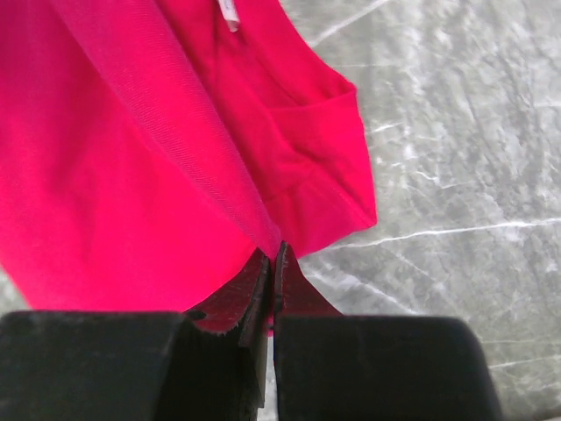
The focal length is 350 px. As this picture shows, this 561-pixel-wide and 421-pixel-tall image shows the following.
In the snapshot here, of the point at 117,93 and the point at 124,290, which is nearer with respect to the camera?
the point at 117,93

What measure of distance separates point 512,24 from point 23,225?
31.5 centimetres

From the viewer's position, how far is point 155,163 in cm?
20.7

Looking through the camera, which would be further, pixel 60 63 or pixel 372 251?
pixel 372 251

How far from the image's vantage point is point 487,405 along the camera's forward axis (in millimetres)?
29

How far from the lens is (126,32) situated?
16.6cm

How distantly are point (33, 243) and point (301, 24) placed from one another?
21.1 cm

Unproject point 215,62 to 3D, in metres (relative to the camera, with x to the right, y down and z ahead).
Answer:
(-0.041, -0.084, 0.197)

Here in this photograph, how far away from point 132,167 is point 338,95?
13.0cm

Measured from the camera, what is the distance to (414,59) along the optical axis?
0.661 ft

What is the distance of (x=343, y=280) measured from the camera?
0.242 meters

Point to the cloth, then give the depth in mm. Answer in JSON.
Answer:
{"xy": [132, 158], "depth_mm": 205}

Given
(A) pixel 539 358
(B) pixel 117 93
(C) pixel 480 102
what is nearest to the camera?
(B) pixel 117 93

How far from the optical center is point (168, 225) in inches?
8.45

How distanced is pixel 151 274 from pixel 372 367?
0.703 feet

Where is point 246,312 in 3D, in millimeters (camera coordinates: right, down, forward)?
(-9, 23, 77)

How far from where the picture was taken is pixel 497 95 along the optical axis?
0.208 metres

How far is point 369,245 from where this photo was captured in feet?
0.770
